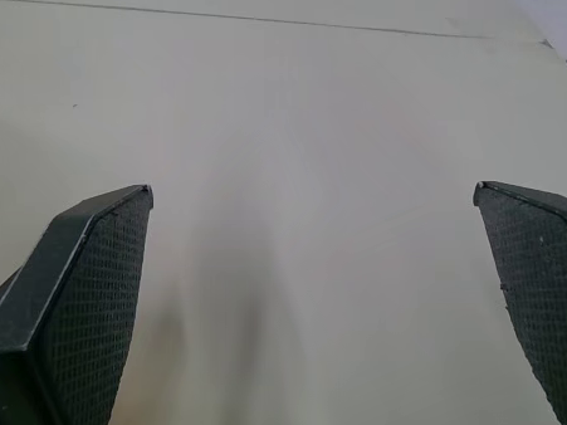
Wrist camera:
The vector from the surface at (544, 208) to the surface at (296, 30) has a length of 23 cm.
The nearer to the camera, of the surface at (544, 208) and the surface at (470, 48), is the surface at (544, 208).
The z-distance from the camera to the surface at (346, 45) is 28 cm.
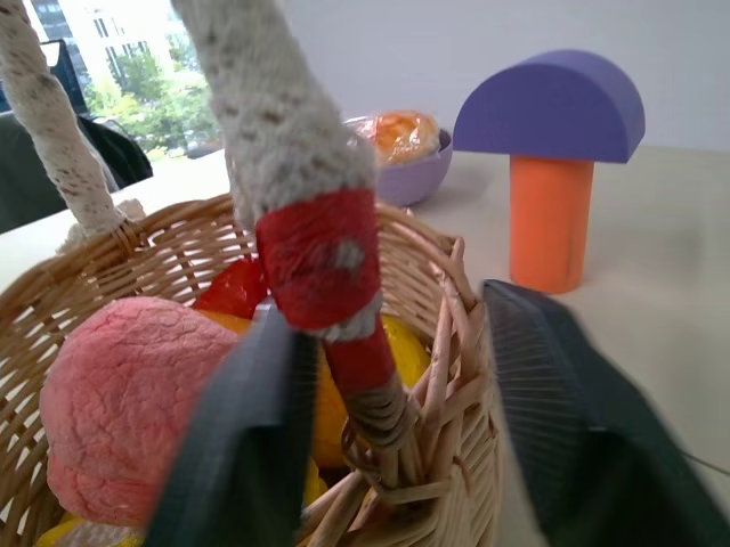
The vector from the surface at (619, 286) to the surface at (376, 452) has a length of 26 cm.
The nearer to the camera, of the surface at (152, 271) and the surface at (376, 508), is the surface at (376, 508).
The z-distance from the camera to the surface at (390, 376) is 8 cm.
